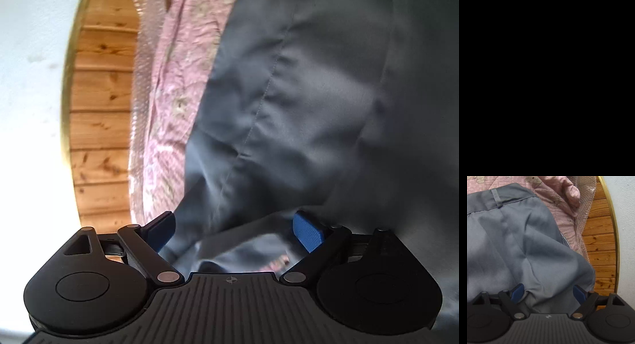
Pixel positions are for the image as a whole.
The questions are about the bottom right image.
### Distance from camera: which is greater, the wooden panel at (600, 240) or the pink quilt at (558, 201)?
wooden panel

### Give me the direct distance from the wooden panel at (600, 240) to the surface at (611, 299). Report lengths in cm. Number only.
45.1

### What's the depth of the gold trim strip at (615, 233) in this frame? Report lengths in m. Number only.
0.400

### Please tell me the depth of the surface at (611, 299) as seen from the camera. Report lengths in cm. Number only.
7.5

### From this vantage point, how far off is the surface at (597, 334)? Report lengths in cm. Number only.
3.9

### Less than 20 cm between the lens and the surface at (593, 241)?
No.

